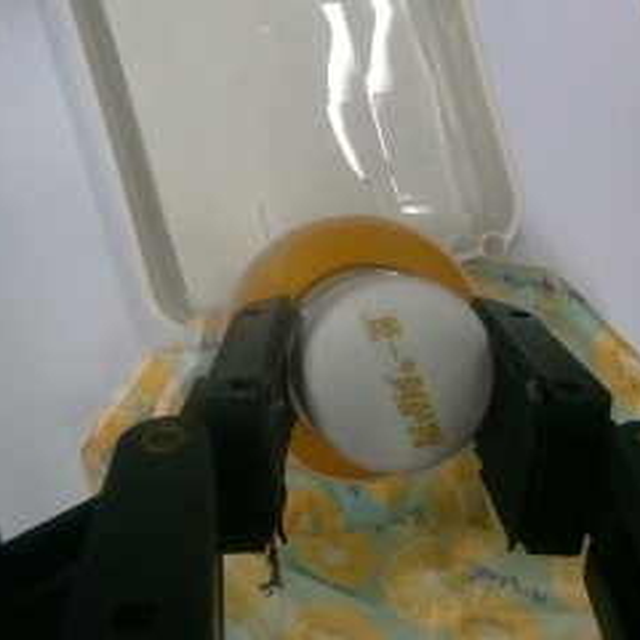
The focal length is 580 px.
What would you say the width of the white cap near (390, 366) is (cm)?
around 3.2cm
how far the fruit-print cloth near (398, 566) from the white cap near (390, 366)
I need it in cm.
around 22.1cm
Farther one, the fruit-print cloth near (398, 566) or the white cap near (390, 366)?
the fruit-print cloth
